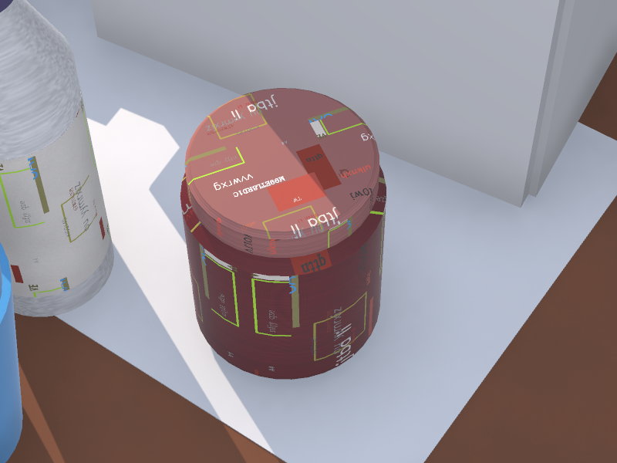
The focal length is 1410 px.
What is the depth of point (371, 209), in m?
0.509
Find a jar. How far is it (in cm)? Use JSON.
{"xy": [284, 231], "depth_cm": 48.8}
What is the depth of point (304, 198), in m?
0.496
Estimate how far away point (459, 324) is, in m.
0.581
